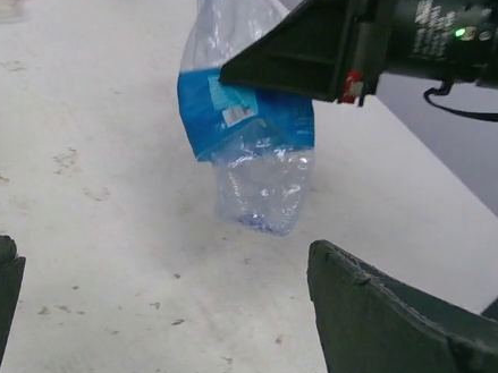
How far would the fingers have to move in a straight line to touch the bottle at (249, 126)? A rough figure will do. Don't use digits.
Nineteen centimetres
